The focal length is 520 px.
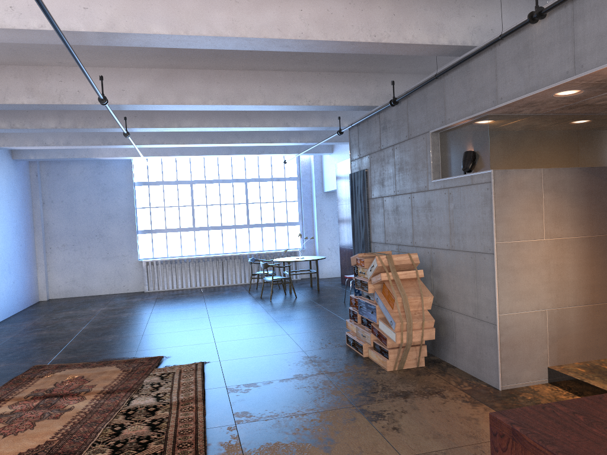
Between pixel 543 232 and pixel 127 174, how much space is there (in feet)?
38.9

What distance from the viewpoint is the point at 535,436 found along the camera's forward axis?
1852mm

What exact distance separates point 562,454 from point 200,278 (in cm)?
1374

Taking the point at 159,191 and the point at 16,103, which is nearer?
the point at 16,103

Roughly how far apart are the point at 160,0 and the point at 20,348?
19.8 ft

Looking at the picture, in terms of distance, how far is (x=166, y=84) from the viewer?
7.37 metres

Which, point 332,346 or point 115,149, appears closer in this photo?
point 332,346

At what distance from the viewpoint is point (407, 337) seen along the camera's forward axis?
572 centimetres

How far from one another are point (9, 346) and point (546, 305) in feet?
25.8

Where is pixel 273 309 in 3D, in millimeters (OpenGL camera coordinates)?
(-1034, -1398, -10394)

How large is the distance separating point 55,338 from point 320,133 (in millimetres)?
6745

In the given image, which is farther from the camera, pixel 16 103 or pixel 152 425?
pixel 16 103

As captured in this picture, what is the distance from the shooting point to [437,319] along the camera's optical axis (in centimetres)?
634

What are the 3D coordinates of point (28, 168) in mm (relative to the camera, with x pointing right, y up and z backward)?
(-7497, 1774, -13216)

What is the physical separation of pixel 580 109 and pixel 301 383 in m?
4.01

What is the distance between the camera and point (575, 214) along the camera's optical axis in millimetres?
5284

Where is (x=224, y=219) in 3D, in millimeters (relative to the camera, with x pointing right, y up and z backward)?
(-2901, 557, -15001)

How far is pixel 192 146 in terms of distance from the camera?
37.4ft

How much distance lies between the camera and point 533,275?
5.18 m

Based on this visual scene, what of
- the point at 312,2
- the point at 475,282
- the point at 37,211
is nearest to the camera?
the point at 312,2

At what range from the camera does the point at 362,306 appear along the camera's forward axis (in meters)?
6.71

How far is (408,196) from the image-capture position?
692 centimetres

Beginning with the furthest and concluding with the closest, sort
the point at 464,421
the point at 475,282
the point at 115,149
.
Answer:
the point at 115,149
the point at 475,282
the point at 464,421
